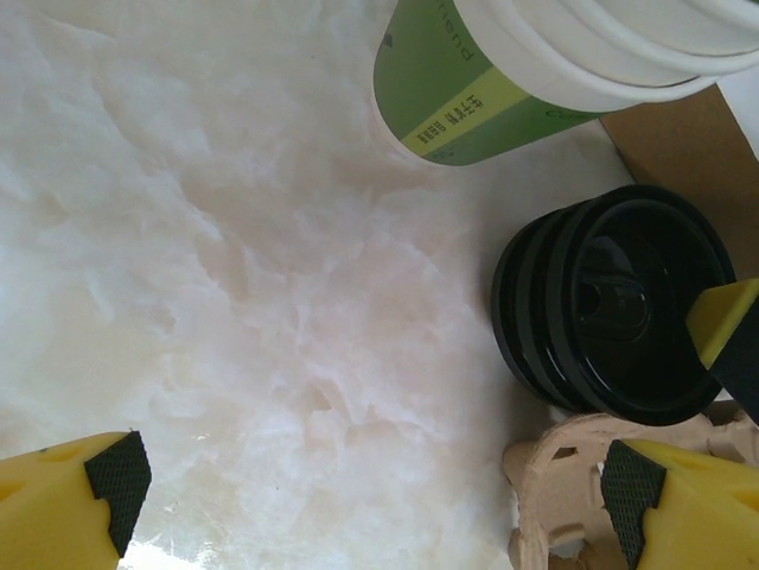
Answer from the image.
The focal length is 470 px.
how far is the lids at (x=617, y=315) in front of gripper along the direction its pointing
Answer: roughly 10.2 cm
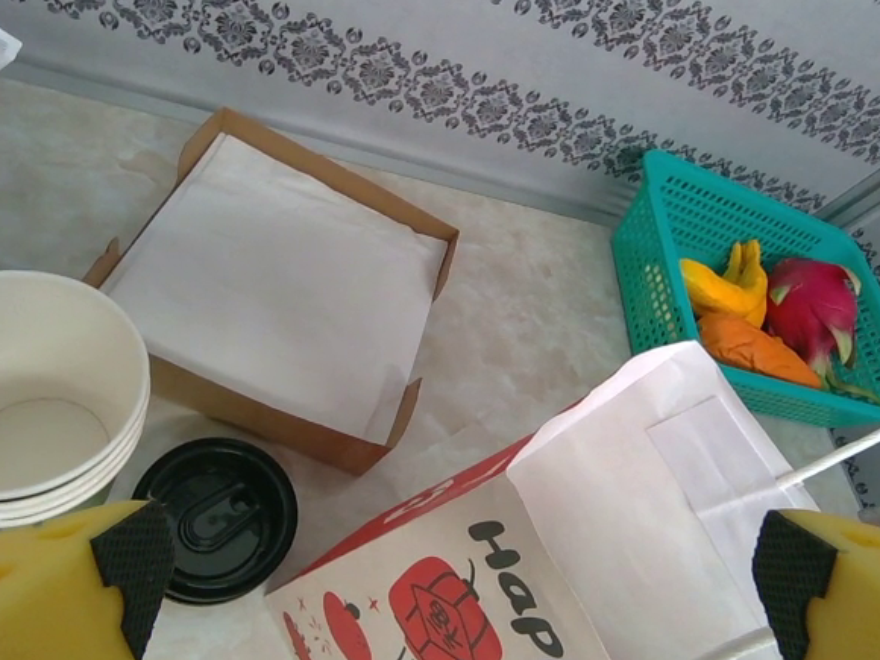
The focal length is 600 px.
how far is the loose black lid at (x=216, y=518) in front of gripper along the direction its pointing
Answer: roughly 18.9 cm
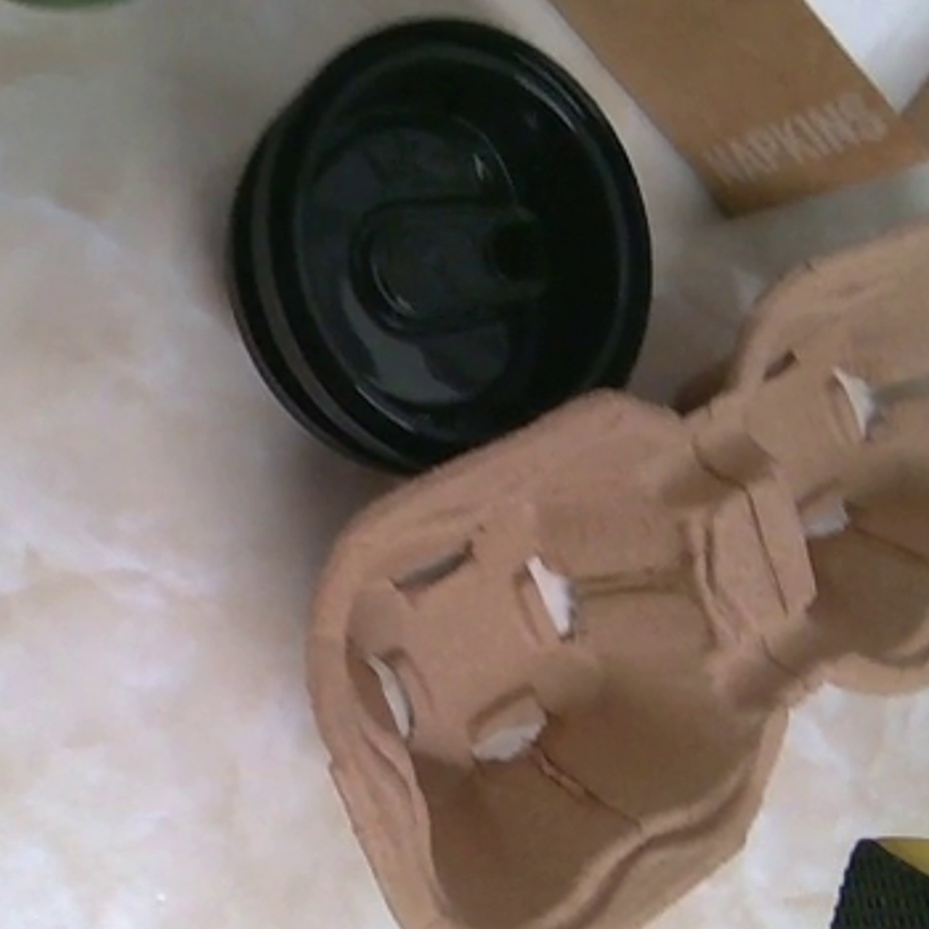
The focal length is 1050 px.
how far is the pulp cup carrier at (x=627, y=683) in front of gripper along the direction its pointing
Answer: roughly 13.8 cm
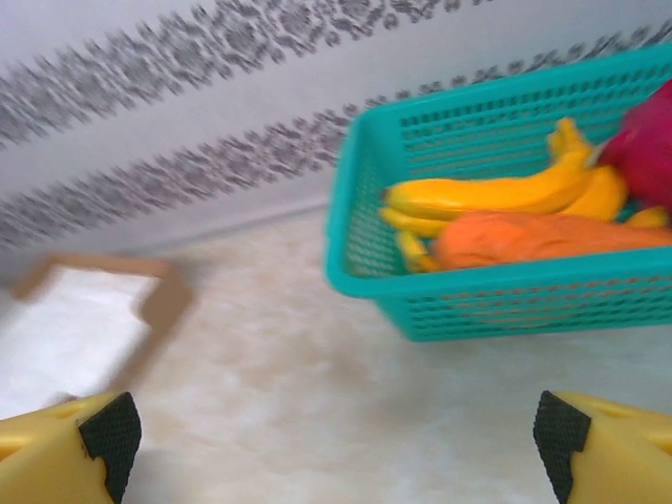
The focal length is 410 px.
how far is the orange vegetable in front of gripper along the direction its pointing
Answer: roughly 17.1 cm
